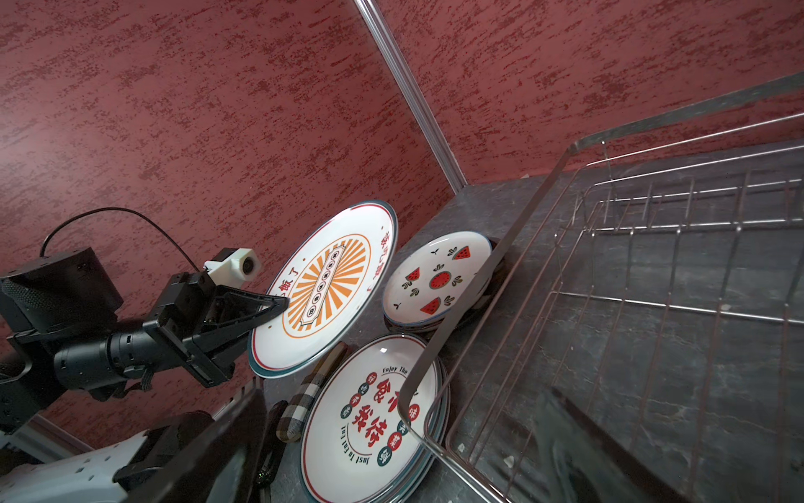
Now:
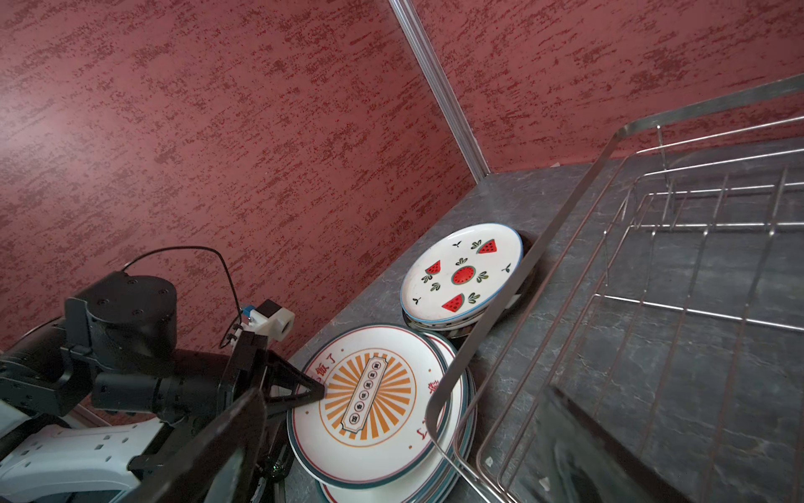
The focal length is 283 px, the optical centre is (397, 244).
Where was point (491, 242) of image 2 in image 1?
[466, 248]
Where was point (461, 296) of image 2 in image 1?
[438, 299]
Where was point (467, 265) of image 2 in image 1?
[443, 271]
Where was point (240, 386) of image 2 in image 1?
moved
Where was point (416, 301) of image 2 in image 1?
[397, 306]
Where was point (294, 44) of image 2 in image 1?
[277, 66]
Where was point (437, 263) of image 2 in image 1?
[417, 270]
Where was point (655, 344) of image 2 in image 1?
[602, 332]
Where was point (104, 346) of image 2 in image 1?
moved
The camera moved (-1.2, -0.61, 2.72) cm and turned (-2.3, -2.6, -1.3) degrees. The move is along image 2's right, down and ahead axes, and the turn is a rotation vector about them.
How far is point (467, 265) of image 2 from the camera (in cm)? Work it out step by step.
In image 1: (443, 271)
Lens distortion: small
Without the rotation = (443, 271) rotated by (2.3, 2.6, 1.3) degrees = (456, 261)
Shift in x = 456 - 467 = -11 px
Pixels from centre = 456 - 397 = 59 px
Depth = (focal length * move right - pixels from centre * move ahead) / shift = (283 * (-1.2) - 59 * 2.72) / (-11) = (-339.6 - 160.48) / (-11) = -500.08 / (-11) = 45.5 cm
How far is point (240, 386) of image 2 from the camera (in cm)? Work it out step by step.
In image 1: it moved, so can't triangulate
Depth: about 28.4 cm
